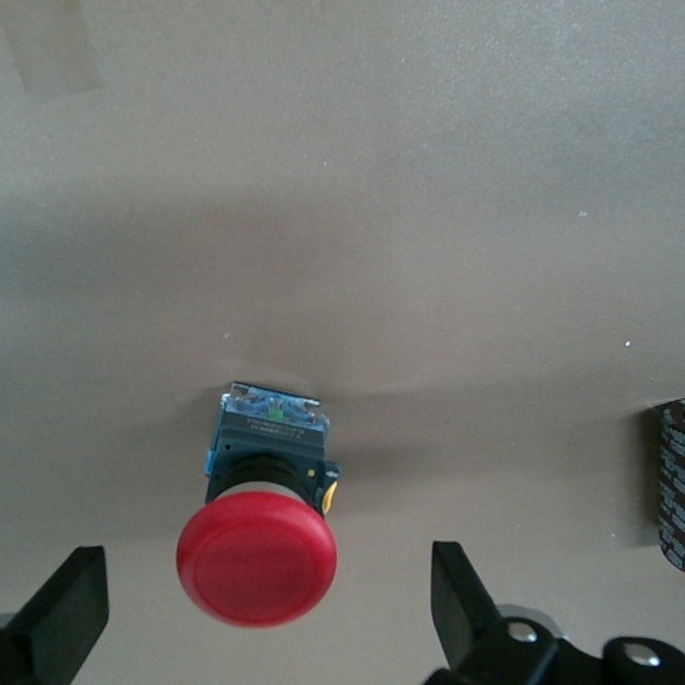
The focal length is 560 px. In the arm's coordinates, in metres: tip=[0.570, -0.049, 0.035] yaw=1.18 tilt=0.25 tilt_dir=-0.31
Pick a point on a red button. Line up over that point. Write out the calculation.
Red button: pixel (256, 555)
Where the gripper would land: (272, 557)
Gap right in the image ≈ -0.003 m
Gap up in the image ≈ 0.025 m
Image right, in the arm's axes = (cos(yaw), sin(yaw)) = (cos(1.18), sin(1.18)) = (0.381, 0.925)
Image up, in the arm's axes = (-sin(yaw), cos(yaw)) = (-0.925, 0.381)
Move = gap right · image right + gap up · image up = -0.003 · (0.381, 0.925) + 0.025 · (-0.925, 0.381) = (-0.024, 0.007) m
Goal = tip + move = (0.570, -0.049) + (-0.024, 0.007) = (0.546, -0.042) m
Length of the move = √((-0.024)² + 0.007²) = 0.025 m
Lined up already (within 0.02 m)? 0.025 ≥ 0.02, so no
